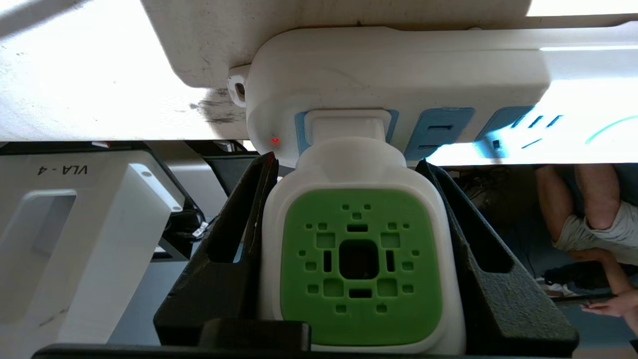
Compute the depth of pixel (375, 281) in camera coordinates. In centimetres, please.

~7.8 centimetres.

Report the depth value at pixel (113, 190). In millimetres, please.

~363 millimetres.

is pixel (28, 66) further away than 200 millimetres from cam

No.

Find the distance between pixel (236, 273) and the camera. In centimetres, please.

~8.1 centimetres.

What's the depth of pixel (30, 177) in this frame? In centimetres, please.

~36.2 centimetres.

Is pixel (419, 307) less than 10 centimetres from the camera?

Yes.

